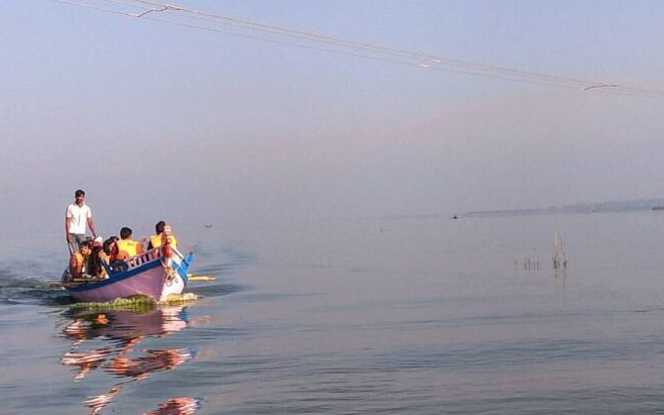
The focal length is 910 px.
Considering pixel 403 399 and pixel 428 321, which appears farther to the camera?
pixel 428 321

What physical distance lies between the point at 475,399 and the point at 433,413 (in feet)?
3.82

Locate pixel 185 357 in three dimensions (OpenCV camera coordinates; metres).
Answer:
(-3.06, 3.14, 18.81)

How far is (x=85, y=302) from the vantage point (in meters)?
29.7

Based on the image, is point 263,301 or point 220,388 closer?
point 220,388

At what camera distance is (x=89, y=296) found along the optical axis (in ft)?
96.0

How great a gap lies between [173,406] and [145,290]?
49.3ft

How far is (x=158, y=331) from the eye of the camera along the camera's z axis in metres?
23.2

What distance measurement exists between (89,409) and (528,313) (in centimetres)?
1571

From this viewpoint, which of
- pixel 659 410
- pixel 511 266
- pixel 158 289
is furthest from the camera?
pixel 511 266

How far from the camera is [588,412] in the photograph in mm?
13272

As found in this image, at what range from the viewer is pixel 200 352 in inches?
766

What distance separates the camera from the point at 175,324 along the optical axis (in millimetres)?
24766

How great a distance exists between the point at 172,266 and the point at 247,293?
7.66 m

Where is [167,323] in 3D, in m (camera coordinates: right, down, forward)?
(-4.57, 3.22, 24.99)

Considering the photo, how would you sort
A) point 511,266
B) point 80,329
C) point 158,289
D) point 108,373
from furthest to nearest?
point 511,266, point 158,289, point 80,329, point 108,373

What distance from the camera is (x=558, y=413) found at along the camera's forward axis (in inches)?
519

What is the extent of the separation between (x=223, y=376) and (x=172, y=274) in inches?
488

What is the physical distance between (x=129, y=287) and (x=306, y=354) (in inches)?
431

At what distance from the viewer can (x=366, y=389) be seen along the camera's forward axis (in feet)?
49.7

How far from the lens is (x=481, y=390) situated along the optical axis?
585 inches

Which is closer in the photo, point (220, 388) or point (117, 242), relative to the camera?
point (220, 388)

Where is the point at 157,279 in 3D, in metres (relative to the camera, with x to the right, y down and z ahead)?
(-5.47, 2.25, 28.32)
